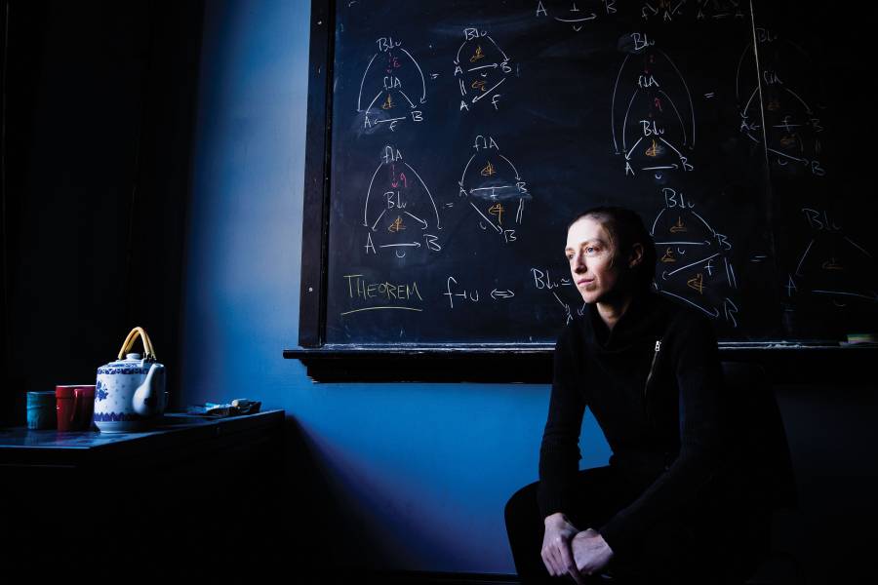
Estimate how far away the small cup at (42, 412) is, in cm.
140.4
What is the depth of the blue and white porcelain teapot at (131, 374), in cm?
130.9
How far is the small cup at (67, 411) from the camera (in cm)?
136.7
